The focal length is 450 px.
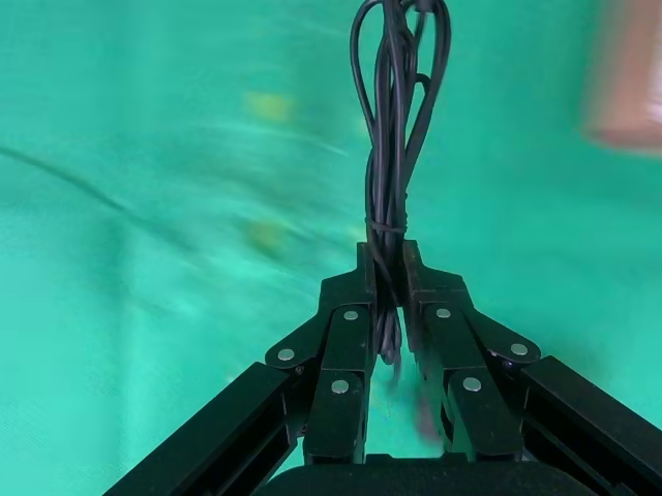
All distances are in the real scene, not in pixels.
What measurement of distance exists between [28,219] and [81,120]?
5.0 cm

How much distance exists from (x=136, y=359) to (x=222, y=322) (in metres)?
0.046

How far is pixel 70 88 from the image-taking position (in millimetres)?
199

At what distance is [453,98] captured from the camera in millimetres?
240

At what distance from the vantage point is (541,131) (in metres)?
0.257

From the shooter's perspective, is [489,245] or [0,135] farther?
[489,245]

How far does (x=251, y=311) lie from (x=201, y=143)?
88 millimetres

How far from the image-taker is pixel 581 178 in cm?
27.2

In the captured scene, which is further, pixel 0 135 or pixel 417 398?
pixel 417 398

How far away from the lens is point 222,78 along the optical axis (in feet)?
0.702

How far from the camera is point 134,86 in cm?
20.5

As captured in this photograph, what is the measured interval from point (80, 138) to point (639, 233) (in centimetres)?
33.5

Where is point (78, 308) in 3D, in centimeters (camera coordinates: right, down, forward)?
(-12.0, 2.9, 22.1)

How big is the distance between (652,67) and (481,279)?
0.553 ft

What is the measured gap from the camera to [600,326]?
0.301 meters

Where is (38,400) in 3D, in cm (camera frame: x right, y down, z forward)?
(-14.1, 7.4, 22.5)

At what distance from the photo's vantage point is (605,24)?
25.4 centimetres

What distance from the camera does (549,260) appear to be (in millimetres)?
280

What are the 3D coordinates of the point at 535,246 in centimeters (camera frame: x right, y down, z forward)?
(12.8, -0.1, 27.5)

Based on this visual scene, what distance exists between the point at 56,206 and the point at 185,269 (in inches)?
2.43
